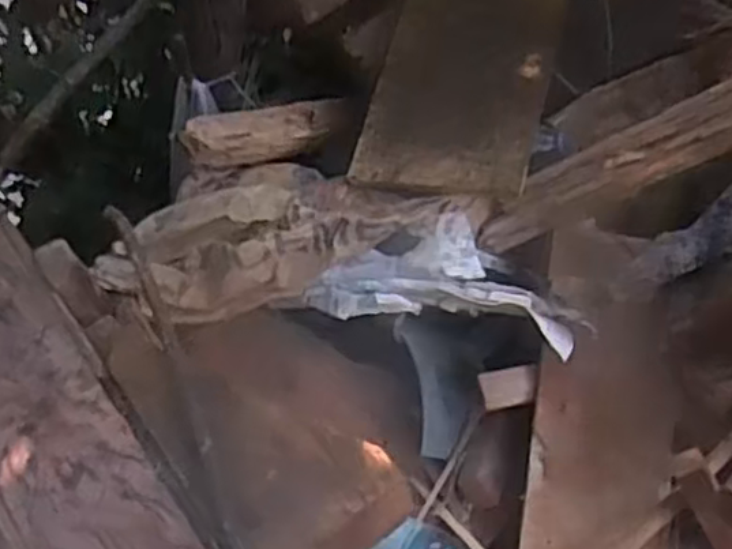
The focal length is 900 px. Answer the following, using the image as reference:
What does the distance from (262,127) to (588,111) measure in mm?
371

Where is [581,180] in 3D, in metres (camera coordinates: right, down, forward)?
(0.226, -0.099, 0.939)

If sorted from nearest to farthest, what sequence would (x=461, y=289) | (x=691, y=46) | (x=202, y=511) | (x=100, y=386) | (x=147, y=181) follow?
(x=202, y=511), (x=100, y=386), (x=461, y=289), (x=691, y=46), (x=147, y=181)

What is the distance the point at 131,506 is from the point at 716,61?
79.8 cm

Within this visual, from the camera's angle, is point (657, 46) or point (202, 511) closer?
point (202, 511)

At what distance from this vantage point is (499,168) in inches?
37.41

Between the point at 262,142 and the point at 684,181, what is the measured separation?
51.3 cm

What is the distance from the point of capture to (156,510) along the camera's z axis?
603 mm

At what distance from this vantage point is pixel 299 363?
1026 millimetres

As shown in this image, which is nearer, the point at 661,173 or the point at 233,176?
the point at 661,173

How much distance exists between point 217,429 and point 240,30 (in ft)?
1.734

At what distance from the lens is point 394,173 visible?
3.222 feet

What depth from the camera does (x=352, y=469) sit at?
59.4cm

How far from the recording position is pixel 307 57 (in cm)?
125.0

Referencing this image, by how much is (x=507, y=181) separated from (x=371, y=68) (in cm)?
26.1

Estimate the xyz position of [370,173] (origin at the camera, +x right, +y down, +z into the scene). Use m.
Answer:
(0.005, -0.110, 0.993)

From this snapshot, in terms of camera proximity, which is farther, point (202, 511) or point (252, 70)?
point (252, 70)

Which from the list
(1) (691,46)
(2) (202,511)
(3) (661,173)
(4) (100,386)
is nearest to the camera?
(2) (202,511)

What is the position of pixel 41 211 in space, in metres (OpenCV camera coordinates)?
(-0.421, -0.081, 1.195)

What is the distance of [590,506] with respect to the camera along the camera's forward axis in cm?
91.8

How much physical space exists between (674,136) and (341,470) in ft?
1.747

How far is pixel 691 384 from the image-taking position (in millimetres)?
925
